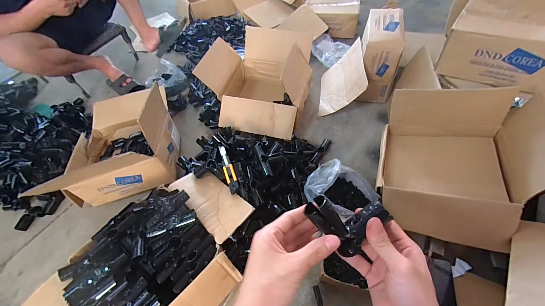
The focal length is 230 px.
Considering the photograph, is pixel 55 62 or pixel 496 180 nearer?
pixel 496 180

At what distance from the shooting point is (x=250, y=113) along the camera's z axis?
93.7cm

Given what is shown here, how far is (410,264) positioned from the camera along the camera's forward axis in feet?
0.848

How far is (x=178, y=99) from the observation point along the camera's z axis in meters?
1.182

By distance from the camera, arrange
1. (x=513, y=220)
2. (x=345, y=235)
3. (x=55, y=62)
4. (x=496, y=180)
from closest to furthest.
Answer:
(x=345, y=235), (x=513, y=220), (x=496, y=180), (x=55, y=62)

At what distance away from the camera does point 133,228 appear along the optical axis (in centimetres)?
64.0

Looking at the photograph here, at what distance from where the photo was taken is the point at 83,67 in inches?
44.75

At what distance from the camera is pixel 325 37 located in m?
1.379

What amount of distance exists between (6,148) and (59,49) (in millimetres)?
459

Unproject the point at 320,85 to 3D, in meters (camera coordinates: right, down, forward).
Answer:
(0.250, -0.351, 1.219)

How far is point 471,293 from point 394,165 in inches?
15.61

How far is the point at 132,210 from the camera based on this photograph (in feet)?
2.204

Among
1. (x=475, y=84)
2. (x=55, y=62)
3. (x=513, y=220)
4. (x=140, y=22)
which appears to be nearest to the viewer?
(x=513, y=220)

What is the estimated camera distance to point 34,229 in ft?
2.791

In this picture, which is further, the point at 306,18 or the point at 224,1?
the point at 224,1

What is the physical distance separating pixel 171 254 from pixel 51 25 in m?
1.152

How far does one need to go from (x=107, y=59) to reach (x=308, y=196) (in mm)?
1265

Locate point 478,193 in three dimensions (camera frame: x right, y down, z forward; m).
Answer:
(0.579, 0.114, 0.658)

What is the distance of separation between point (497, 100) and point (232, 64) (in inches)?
37.97

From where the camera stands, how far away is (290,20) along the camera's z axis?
1.336m

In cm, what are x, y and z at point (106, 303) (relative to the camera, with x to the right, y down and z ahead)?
(-37.5, 34.0, 53.1)

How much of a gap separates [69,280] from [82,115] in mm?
835

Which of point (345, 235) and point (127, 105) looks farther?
point (127, 105)
